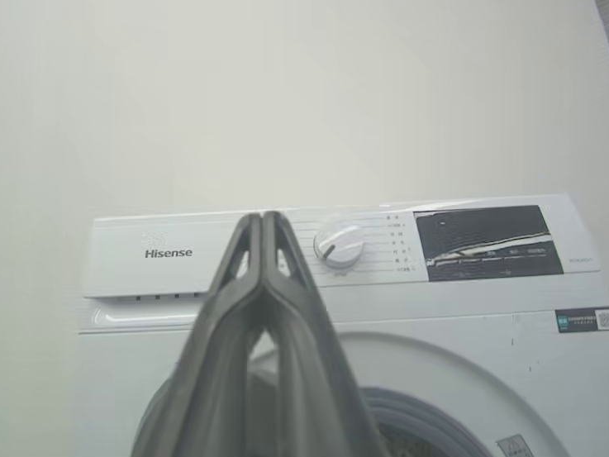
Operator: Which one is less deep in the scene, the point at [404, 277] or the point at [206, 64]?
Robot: the point at [404, 277]
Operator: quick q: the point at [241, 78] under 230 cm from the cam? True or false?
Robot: true
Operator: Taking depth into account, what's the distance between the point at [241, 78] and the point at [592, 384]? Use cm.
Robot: 93.4 cm
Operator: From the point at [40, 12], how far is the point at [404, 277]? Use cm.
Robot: 115.2 cm
